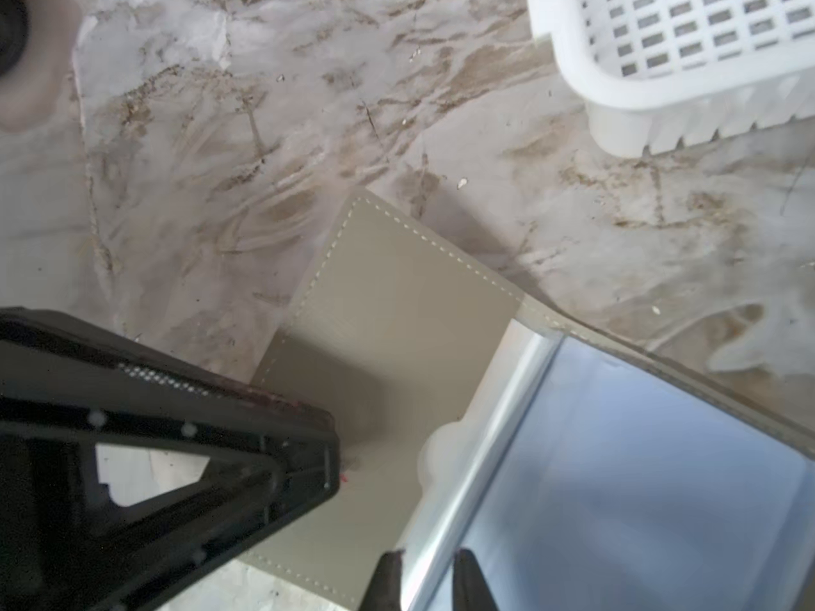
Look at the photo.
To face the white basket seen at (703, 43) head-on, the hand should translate eighty-six millimetres to the right and one hundred three millimetres up.
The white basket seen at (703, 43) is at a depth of one hundred thirty-six millimetres.
